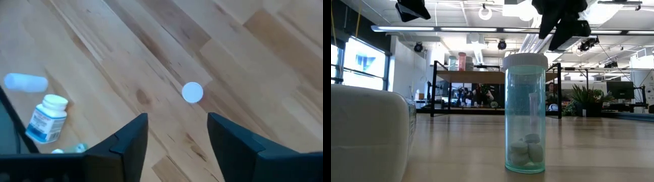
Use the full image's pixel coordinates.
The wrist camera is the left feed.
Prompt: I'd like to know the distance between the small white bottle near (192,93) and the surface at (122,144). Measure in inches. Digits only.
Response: 6.0

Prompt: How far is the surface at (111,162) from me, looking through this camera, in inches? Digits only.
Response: 1.9

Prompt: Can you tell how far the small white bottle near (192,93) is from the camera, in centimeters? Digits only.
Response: 20.6

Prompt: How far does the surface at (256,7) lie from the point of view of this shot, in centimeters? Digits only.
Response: 24.8

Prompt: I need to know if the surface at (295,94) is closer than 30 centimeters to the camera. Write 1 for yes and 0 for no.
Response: 1

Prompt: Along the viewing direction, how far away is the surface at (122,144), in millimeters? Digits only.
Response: 64

